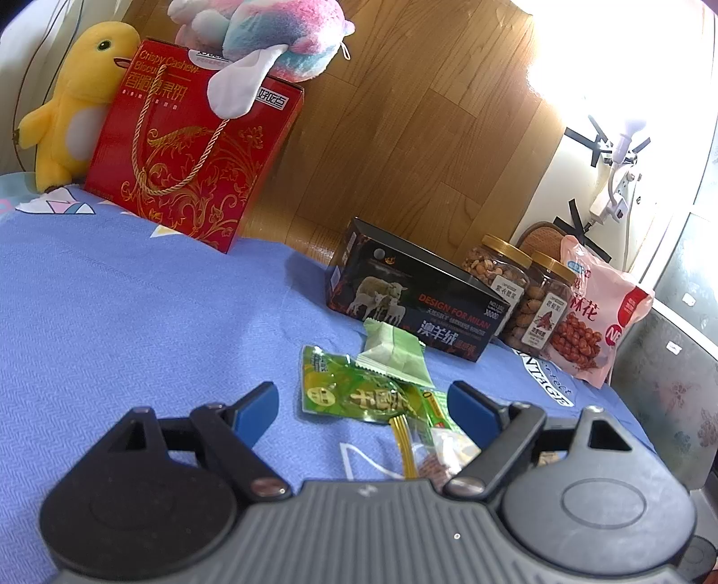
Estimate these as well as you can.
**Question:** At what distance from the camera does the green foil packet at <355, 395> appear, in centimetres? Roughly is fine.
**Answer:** The depth is 22 cm.

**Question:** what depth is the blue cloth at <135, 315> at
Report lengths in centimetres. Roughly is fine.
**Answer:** Close to 19 cm.

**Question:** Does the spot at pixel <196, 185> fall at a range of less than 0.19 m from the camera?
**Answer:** nope

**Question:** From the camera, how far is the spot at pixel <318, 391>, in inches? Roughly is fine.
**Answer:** Depth: 9 in.

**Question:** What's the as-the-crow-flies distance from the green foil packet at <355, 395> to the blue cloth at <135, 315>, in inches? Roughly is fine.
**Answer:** The distance is about 6 in.

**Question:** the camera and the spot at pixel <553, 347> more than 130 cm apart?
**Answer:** nope

